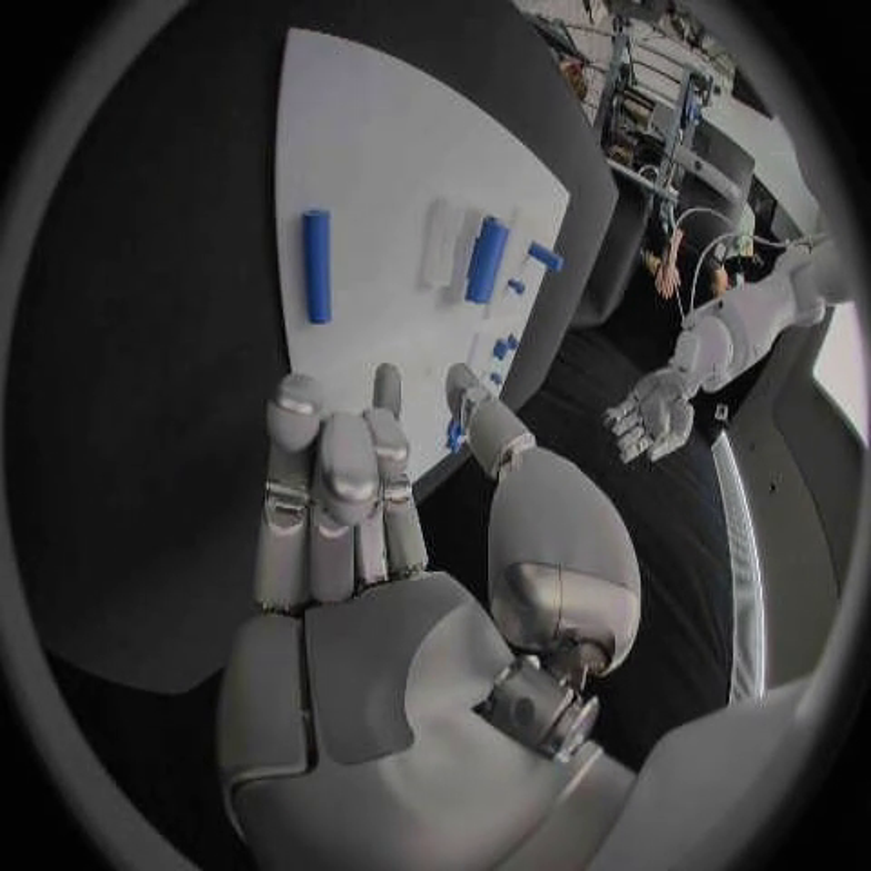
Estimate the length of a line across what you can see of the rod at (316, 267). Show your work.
Actual span ≈ 4.9 cm
Edges: (315, 211), (318, 323)
Span in pixels = √((318 − 315)² + (323 − 211)²) = 112 px
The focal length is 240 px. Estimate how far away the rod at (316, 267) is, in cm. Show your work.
Depth = focal length × actual span / span in pixels = 240 × 4.9 / 112 = 10.5 cm
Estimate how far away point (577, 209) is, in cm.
30.8
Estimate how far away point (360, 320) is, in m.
0.165
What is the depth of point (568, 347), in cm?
210.8
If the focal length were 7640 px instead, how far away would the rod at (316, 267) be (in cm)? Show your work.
Depth = focal length × actual span / span in pixels = 7640 × 4.9 / 112 = 334.2 cm
